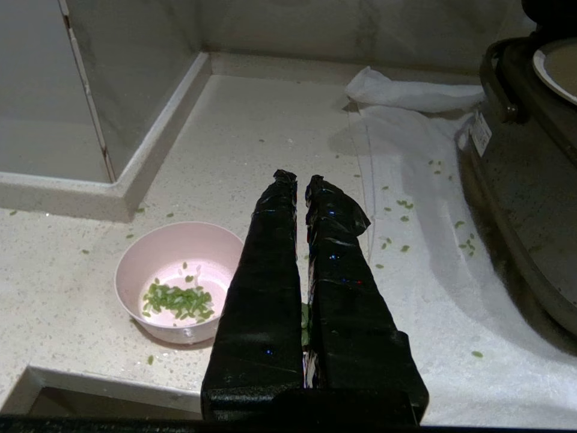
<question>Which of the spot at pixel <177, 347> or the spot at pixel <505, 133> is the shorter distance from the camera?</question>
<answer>the spot at pixel <177, 347></answer>
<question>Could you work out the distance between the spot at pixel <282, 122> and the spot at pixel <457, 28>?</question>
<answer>33.6 centimeters</answer>
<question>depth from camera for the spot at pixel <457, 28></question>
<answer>67.3 centimeters</answer>
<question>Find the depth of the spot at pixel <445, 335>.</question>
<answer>35.9 centimeters</answer>
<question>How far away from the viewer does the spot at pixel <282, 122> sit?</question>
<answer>61.8 centimeters</answer>
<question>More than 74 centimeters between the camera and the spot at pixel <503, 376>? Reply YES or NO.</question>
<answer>NO</answer>
